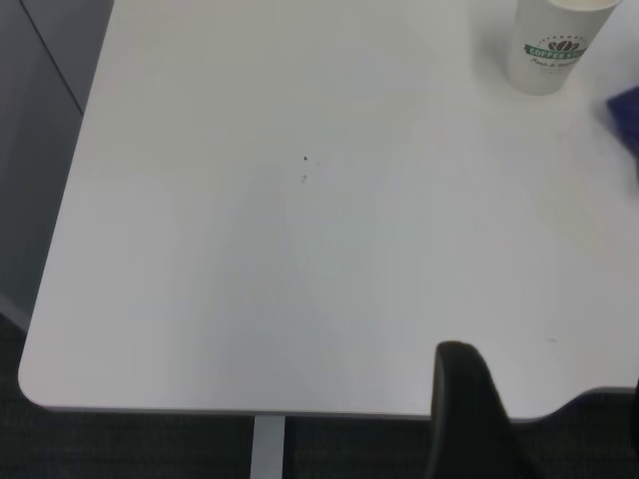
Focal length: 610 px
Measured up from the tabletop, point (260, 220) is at 0.0 centimetres.
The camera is 47.7 centimetres above the tabletop.
